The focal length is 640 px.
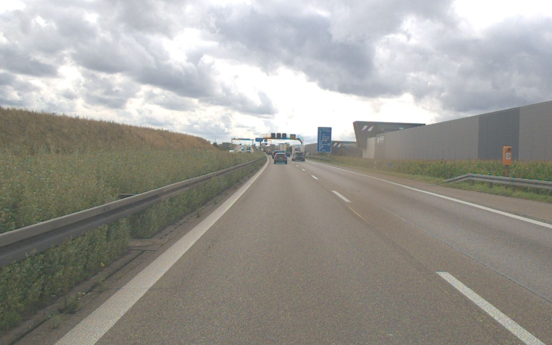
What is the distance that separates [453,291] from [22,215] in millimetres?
4593

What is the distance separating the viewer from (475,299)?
267 inches

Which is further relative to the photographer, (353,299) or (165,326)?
(353,299)

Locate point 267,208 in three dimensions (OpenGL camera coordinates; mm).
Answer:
(-237, -933, -17550)

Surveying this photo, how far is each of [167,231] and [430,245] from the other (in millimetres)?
5037

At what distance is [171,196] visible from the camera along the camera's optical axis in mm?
14177

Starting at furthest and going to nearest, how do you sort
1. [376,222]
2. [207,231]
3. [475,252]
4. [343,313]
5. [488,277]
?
[376,222] → [207,231] → [475,252] → [488,277] → [343,313]

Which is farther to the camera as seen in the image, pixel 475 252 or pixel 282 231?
pixel 282 231

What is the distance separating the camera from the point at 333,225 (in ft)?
44.6

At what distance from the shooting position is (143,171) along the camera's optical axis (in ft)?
44.7

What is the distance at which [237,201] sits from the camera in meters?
20.0

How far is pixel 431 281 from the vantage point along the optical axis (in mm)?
7740

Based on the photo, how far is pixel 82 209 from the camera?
26.6 ft

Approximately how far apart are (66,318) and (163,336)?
0.98 m

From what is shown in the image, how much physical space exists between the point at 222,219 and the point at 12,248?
891 centimetres

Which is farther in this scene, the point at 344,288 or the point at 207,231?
the point at 207,231

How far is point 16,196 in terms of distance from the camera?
6.24 metres

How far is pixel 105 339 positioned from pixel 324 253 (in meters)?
5.13

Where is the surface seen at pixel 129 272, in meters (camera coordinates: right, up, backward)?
(-1.89, -1.23, -8.46)

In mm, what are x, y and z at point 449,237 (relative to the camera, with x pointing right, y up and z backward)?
(3244, -1158, -11894)

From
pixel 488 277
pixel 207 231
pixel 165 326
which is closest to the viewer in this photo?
pixel 165 326

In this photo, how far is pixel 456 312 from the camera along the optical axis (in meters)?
6.20

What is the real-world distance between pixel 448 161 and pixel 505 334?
152ft
